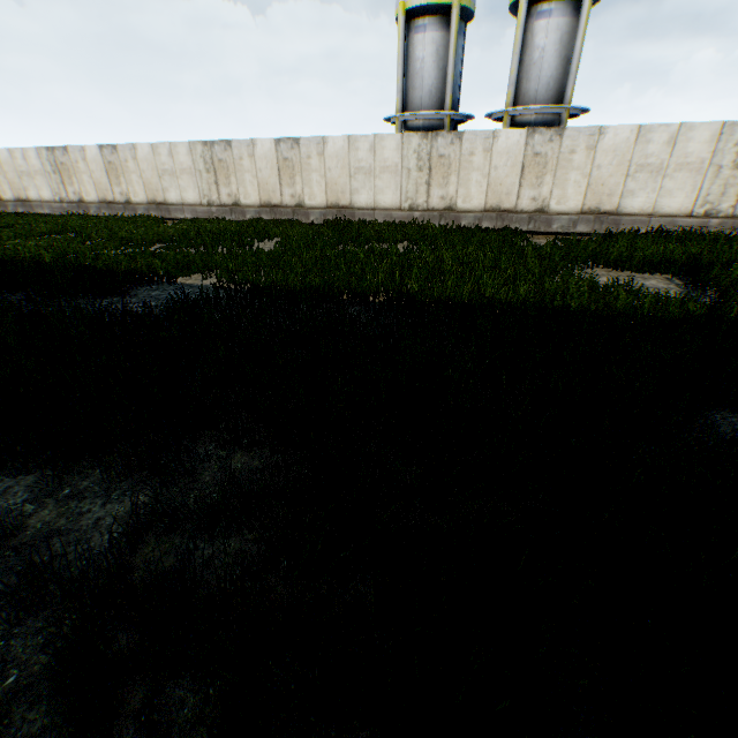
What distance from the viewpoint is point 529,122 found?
18.9 meters

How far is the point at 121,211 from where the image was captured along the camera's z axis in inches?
854

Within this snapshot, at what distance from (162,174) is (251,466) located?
22.5m

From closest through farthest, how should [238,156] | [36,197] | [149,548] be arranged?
[149,548]
[238,156]
[36,197]

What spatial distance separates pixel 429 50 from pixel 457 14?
176 centimetres

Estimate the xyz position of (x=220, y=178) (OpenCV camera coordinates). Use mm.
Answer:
(-7573, -9754, 18859)

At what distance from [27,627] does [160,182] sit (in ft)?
76.6

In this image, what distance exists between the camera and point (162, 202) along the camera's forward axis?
811 inches

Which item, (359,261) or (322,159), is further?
(322,159)

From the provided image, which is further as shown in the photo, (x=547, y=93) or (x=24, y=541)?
(x=547, y=93)

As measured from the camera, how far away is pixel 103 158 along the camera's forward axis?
20.5m

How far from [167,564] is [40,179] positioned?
3041 centimetres

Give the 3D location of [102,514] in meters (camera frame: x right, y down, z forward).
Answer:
(-2.02, 1.11, 2.80)

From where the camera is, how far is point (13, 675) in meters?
1.90

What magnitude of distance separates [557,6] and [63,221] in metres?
23.9

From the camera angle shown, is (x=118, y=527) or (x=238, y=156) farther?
(x=238, y=156)

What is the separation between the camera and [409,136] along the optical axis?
50.5 feet

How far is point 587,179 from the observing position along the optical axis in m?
14.1

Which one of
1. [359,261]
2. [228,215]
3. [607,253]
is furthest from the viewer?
[228,215]

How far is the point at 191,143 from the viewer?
60.8ft

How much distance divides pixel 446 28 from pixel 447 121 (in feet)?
13.2

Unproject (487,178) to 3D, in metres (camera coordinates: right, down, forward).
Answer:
(4.86, -7.85, 15.17)

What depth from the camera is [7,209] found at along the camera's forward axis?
24562mm
